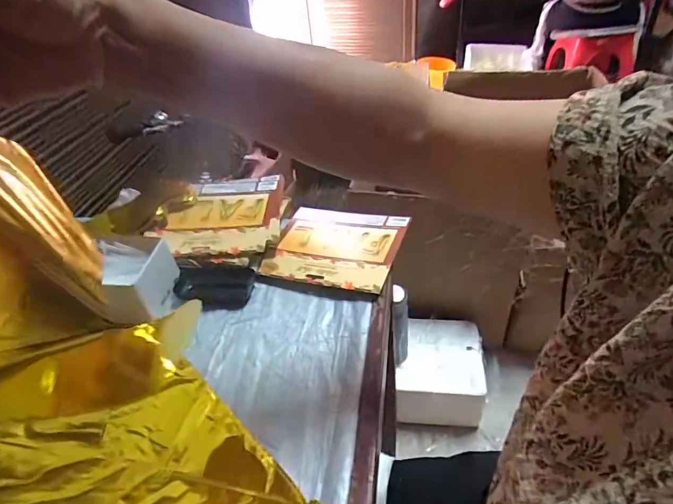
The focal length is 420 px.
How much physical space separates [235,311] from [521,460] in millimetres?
391

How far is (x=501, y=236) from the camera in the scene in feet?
3.41

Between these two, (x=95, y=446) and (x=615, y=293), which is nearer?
(x=615, y=293)

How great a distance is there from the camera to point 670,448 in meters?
0.20

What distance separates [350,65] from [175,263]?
0.41 meters

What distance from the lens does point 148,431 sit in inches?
17.49

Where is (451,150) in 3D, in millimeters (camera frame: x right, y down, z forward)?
(90, -80, 325)

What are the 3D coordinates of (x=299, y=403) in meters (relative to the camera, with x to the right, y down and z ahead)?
(-0.040, 0.164, 0.452)

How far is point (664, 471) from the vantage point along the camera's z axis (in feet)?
0.65

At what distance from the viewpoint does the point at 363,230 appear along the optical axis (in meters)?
0.63

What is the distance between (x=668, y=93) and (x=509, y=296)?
0.96 metres

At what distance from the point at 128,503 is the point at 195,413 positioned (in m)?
0.10

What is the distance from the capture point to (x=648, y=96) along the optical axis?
0.753 feet

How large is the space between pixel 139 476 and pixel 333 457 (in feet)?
0.63

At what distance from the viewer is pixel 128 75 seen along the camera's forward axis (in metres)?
0.27

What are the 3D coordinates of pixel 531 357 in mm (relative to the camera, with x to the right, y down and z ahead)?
(573, 311, 1215)

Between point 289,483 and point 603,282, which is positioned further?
point 289,483

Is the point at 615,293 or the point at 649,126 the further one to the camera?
the point at 615,293

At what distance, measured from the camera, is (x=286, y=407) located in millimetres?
449

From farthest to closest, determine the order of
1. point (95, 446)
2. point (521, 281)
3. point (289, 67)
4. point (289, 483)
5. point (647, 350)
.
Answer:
point (521, 281) → point (95, 446) → point (289, 483) → point (289, 67) → point (647, 350)

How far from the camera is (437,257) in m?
1.10

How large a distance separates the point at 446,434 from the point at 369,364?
2.626 feet

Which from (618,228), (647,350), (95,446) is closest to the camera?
(647,350)
